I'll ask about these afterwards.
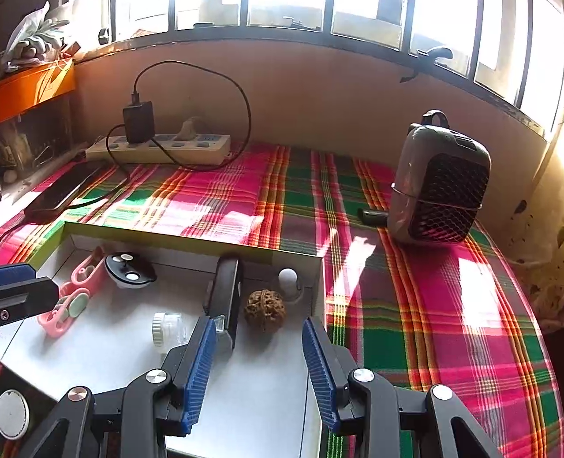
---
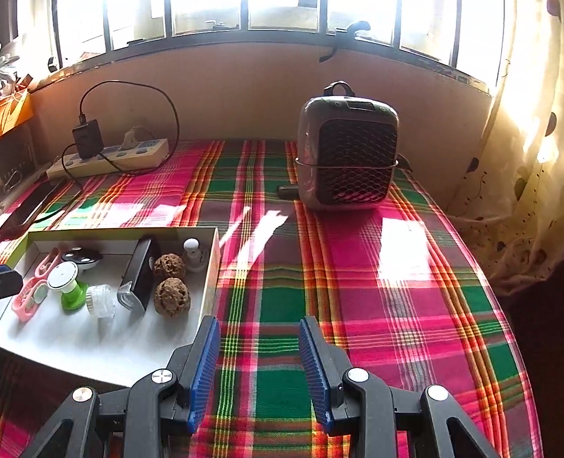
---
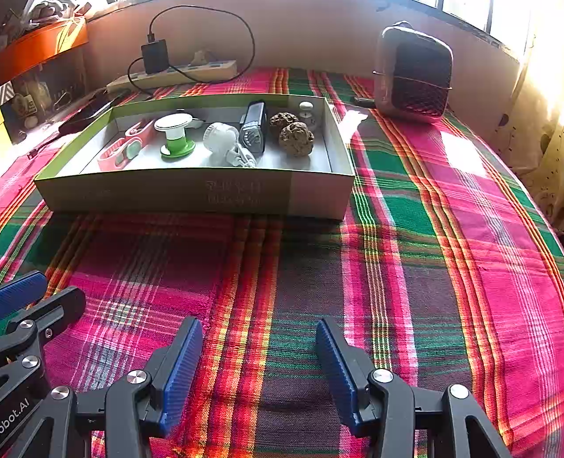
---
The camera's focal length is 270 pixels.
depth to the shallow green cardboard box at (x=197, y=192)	15.9 centimeters
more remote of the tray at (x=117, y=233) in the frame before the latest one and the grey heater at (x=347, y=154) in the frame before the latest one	The grey heater
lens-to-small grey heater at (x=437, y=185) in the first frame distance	23.2 centimeters
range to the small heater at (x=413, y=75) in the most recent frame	28.0 centimeters
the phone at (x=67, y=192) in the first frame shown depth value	28.0 centimeters
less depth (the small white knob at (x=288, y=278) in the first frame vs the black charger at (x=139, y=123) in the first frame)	The small white knob
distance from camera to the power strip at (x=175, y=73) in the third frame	40.4 centimeters
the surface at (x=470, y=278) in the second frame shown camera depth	25.0 centimeters
